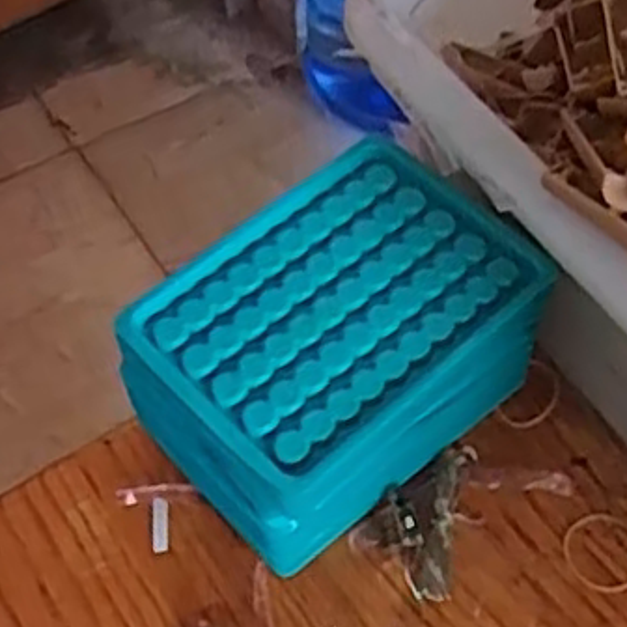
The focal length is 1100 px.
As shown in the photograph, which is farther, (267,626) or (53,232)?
(53,232)

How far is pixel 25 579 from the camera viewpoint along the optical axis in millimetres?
409

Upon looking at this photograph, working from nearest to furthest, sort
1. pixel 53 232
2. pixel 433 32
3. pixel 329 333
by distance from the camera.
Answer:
1. pixel 329 333
2. pixel 433 32
3. pixel 53 232

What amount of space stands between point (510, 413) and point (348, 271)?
9.8 cm

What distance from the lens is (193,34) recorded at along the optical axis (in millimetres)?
1319

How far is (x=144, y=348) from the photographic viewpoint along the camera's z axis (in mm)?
375

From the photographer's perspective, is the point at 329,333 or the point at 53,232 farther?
the point at 53,232

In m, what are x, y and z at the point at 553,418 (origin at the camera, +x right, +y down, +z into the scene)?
(0.096, 0.042, 0.439)

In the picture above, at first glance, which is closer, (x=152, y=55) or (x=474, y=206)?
(x=474, y=206)

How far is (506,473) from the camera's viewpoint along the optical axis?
426 millimetres

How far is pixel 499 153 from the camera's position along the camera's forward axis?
0.36 meters

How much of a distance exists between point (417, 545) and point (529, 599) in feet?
0.15

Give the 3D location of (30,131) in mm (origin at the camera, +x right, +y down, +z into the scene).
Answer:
(-317, -204, 1251)

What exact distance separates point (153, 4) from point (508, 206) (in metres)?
1.09

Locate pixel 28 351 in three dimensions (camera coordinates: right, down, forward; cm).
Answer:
(-29.3, 4.0, 114.1)

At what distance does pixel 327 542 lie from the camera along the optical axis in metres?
0.41

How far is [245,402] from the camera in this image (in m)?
0.36

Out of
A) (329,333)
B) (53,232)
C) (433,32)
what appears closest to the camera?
(329,333)

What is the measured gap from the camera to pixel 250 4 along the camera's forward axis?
131.1 centimetres

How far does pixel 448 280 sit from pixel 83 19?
1.04 meters

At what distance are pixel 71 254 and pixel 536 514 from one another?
83.4cm

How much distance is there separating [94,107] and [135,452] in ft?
2.83

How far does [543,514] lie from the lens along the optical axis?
41.7 centimetres
